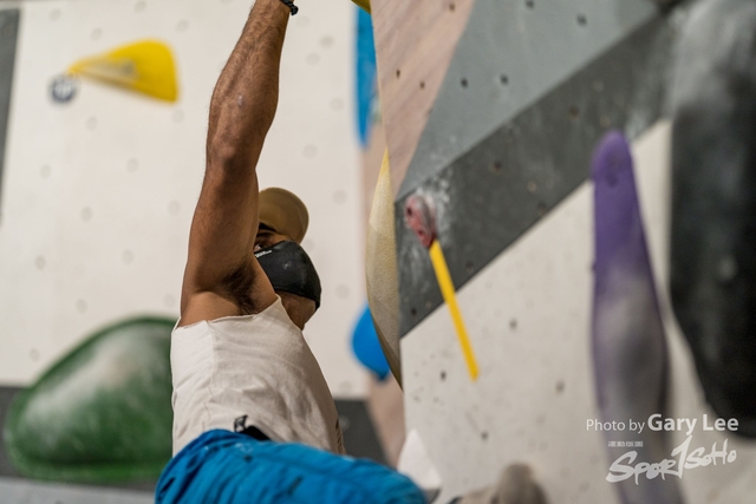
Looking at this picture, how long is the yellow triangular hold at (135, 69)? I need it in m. 0.4 m
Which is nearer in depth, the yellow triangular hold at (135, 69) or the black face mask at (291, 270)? The black face mask
